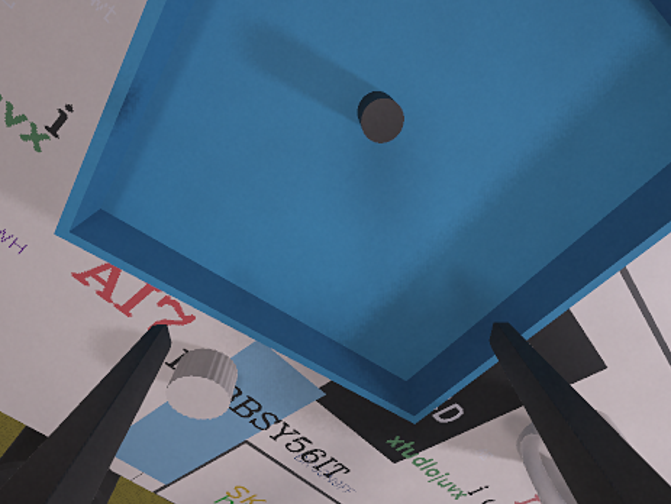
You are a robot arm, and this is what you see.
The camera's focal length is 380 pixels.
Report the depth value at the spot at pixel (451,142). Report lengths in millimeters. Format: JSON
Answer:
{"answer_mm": 175}
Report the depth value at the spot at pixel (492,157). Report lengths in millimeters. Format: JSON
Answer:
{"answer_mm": 179}
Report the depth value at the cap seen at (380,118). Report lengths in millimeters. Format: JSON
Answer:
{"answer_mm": 147}
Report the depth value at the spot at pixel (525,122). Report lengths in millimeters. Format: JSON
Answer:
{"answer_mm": 172}
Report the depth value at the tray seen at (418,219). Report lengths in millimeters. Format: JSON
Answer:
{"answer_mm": 193}
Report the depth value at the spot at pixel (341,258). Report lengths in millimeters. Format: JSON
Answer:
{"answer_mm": 204}
